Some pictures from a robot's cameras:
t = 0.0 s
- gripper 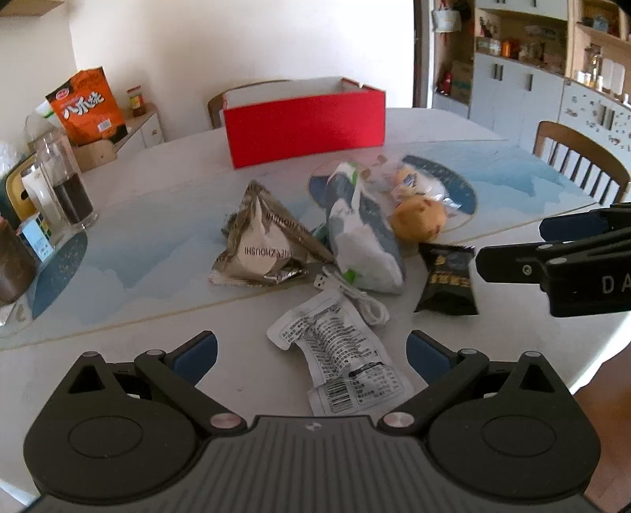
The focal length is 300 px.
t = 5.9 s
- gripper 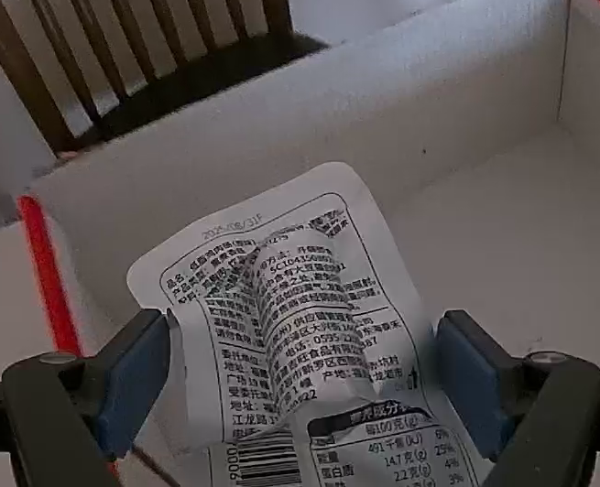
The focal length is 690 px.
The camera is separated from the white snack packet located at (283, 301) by 15 cm.
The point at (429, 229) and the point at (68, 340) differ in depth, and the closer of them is the point at (68, 340).
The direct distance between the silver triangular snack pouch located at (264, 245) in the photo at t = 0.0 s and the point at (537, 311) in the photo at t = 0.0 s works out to 26 cm.
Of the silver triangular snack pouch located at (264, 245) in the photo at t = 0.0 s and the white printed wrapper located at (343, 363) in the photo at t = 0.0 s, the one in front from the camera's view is the white printed wrapper.
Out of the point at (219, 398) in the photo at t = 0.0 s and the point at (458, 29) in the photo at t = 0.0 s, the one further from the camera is the point at (458, 29) in the photo at t = 0.0 s.
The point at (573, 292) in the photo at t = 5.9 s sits 31 cm from the camera.
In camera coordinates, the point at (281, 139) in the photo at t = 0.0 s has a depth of 45 cm.
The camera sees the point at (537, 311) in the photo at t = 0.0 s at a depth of 22 cm.
